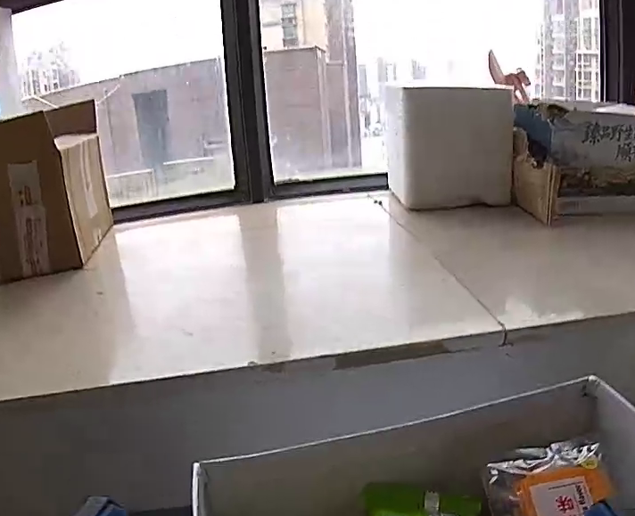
How far back from the spot at pixel x=217, y=389 is the spot at pixel x=543, y=20 along the optical axis?
(A) 520 mm
(B) 868 mm
(C) 1450 mm
A

Could you estimate how far the spot at pixel x=259, y=447 is from the camera?
(A) 206 mm
(B) 423 mm
(C) 1780 mm
(D) 868 mm
B

what depth is the spot at pixel x=182, y=248 at
(A) 494 mm
(B) 706 mm
(C) 1011 mm
B

Camera-to-spot at pixel x=83, y=150 range?
(A) 736 mm
(B) 444 mm
A

